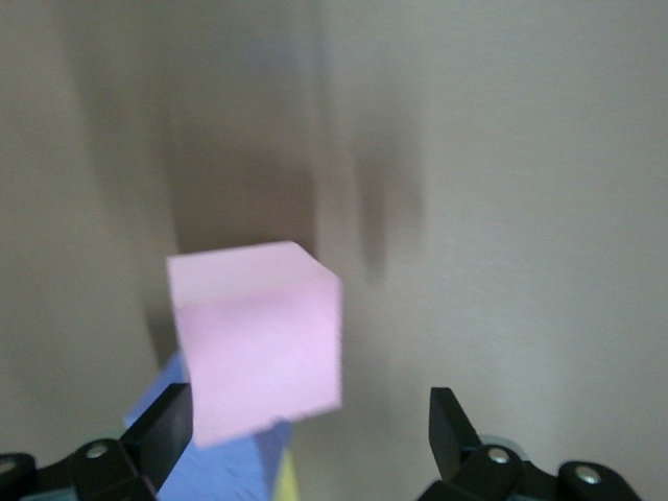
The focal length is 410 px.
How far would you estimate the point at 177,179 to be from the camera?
0.662 feet

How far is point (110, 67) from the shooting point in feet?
0.616

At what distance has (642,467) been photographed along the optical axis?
232 millimetres

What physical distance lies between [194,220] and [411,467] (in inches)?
7.58

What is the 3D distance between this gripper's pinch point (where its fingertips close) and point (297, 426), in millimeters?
89

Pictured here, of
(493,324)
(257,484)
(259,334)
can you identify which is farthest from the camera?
(493,324)

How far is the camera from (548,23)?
0.555 feet

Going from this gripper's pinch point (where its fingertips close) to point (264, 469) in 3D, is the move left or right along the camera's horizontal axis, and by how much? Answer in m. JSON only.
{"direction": "left", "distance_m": 0.023}

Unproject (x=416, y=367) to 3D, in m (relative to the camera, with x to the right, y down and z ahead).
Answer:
(0.044, 0.062, 0.224)

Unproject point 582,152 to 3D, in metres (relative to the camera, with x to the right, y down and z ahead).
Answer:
(0.112, -0.047, 0.184)

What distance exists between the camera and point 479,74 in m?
0.177

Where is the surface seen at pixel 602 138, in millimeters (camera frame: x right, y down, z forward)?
(120, -53, 181)

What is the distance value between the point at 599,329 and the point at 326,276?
0.496ft

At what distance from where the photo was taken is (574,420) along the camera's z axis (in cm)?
22.7

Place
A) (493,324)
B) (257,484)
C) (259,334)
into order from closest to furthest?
(259,334), (257,484), (493,324)

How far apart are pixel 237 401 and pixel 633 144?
205mm

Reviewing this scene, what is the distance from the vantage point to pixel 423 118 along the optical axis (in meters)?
0.184

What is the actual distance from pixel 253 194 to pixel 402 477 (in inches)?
7.57

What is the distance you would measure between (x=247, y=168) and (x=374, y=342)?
113 millimetres

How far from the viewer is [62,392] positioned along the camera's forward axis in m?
0.249

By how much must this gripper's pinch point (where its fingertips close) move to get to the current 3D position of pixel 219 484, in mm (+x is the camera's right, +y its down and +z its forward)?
(-44, 44, 21)

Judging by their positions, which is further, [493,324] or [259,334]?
[493,324]

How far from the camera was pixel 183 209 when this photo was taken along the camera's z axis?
8.13 inches

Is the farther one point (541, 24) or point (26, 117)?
point (26, 117)

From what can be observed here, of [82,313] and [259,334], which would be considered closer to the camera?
[259,334]

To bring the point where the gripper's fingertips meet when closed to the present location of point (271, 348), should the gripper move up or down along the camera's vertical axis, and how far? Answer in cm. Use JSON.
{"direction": "up", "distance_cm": 2.7}

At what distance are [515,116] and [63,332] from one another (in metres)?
0.270
